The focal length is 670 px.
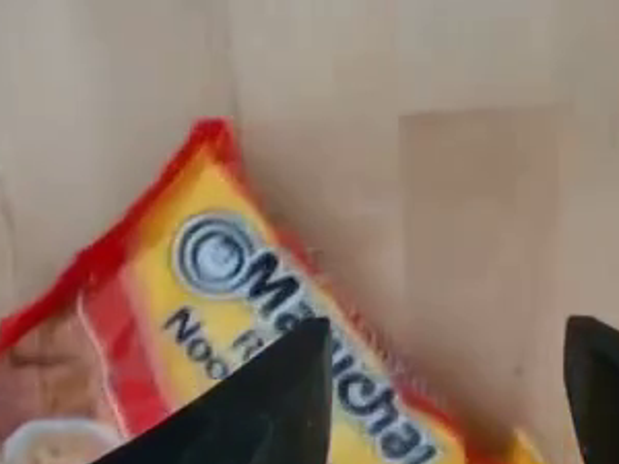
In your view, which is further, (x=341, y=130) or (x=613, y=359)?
(x=341, y=130)

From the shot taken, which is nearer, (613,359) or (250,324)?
(613,359)

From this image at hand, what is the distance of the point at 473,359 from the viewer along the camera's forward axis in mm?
211

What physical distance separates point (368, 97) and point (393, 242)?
4.4 centimetres

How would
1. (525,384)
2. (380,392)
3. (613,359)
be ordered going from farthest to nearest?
(525,384) > (380,392) > (613,359)

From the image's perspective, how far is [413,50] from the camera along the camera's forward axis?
0.188 meters

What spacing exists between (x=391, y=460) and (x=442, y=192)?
7.9cm

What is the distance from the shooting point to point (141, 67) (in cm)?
20.3

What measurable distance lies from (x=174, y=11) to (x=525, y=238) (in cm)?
12.2

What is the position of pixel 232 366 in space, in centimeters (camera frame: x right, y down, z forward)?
(-2.0, 3.6, 18.8)

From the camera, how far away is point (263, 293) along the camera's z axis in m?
0.185

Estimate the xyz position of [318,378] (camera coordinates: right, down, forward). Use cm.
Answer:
(0.1, 1.9, 8.9)

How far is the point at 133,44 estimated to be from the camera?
202mm

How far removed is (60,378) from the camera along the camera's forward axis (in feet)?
0.638

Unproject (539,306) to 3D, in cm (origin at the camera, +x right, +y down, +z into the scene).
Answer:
(7.2, 2.3, 20.3)

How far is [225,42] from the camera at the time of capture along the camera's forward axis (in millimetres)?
197

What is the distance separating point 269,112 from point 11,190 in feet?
0.283

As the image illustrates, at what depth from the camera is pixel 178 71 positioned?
20.2 centimetres

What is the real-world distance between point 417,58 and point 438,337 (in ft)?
0.283

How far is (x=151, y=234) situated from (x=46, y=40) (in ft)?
0.228

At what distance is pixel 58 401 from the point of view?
7.68 inches

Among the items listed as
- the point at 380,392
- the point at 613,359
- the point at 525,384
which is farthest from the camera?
the point at 525,384
